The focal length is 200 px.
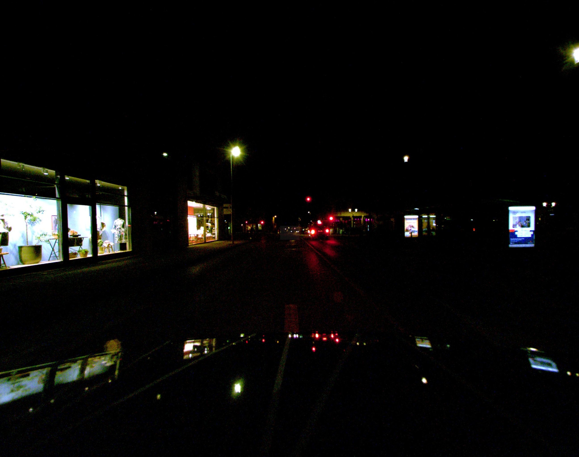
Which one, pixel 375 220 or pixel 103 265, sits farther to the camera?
pixel 375 220

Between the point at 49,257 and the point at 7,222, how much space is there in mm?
1699

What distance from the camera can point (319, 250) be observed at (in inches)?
541

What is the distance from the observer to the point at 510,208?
923 centimetres

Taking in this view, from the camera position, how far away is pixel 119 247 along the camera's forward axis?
10.8 m

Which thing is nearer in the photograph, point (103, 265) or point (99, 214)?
point (103, 265)

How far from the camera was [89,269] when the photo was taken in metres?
7.66

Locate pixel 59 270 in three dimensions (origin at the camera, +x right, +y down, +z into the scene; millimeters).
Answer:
(-8167, 1387, 7169)

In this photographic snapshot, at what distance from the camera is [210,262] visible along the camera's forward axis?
32.1ft

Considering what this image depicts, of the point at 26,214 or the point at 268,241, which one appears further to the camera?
the point at 268,241

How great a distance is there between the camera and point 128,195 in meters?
10.2

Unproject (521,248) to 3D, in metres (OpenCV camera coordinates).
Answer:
(10.59, 0.79, 9.35)

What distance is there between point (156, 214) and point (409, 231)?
20.1 meters

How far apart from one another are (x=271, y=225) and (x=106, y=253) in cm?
5292

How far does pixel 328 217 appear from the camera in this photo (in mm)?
45898

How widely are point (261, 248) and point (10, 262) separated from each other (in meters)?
11.9

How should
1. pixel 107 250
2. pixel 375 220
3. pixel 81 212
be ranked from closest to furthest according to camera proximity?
pixel 81 212 → pixel 107 250 → pixel 375 220

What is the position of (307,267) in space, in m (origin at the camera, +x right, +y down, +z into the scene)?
(0.69, 1.49, 8.36)

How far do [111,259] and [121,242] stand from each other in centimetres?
106

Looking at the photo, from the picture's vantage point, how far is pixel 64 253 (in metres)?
7.34

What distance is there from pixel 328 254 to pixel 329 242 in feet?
26.6

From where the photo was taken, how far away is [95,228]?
868 centimetres

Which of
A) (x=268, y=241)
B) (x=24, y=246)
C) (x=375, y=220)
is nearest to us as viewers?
(x=24, y=246)
